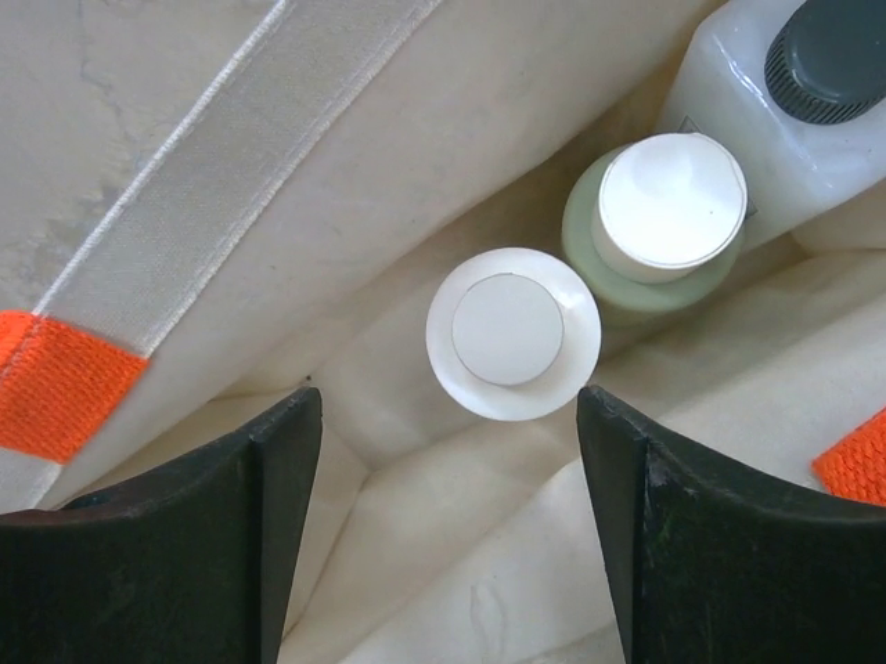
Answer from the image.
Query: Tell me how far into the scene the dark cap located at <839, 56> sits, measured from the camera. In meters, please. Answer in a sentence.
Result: The z-distance from the camera to the dark cap located at <839, 56> is 0.153 m.
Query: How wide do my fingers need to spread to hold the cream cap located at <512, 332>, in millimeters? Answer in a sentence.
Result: The real width of the cream cap located at <512, 332> is roughly 68 mm.
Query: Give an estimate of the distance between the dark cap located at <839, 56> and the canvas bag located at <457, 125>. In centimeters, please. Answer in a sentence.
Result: Measured in 3D, the distance from the dark cap located at <839, 56> to the canvas bag located at <457, 125> is 11.1 cm.
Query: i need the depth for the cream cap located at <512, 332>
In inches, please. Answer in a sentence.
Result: From where the picture was taken, the cream cap located at <512, 332> is about 7.4 in away.
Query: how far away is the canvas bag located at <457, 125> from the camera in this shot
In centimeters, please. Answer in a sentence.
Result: In this image, the depth of the canvas bag located at <457, 125> is roughly 17.4 cm.
